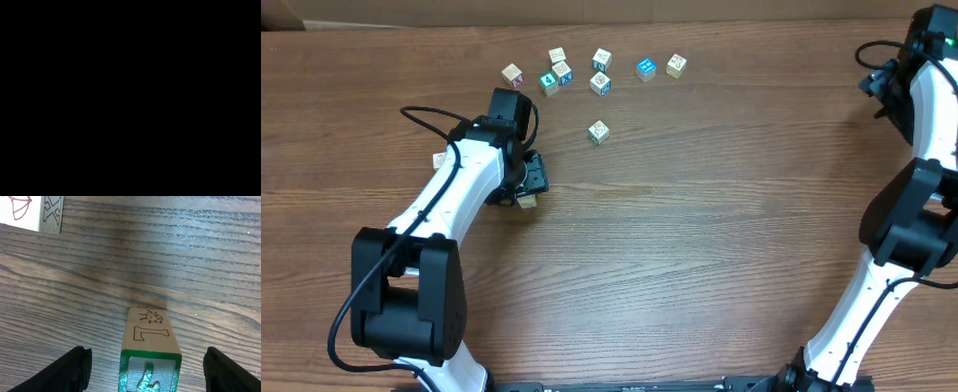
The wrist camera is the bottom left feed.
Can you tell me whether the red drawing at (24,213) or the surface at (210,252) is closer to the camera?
the red drawing at (24,213)
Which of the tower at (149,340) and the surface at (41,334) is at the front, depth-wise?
the tower at (149,340)
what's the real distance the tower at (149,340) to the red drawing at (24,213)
roughly 9.5 cm
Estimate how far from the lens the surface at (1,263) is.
roughly 13.6 cm
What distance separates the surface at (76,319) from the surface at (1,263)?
roughly 6.8 cm
